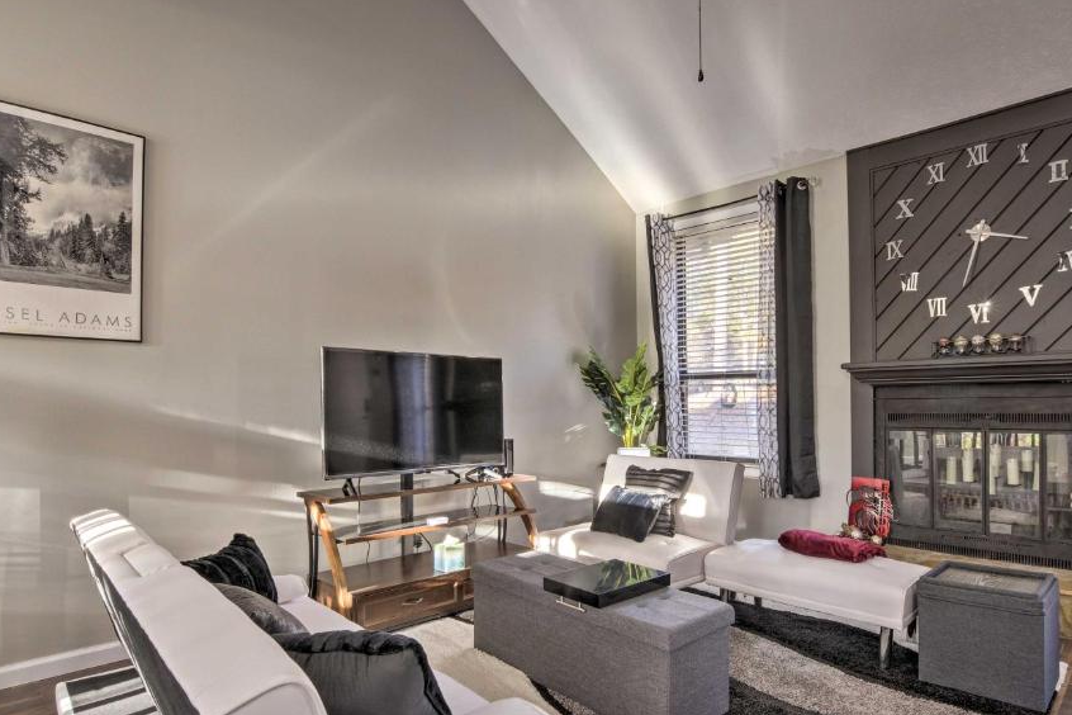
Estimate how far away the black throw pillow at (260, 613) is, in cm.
139.6
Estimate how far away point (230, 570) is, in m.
2.023
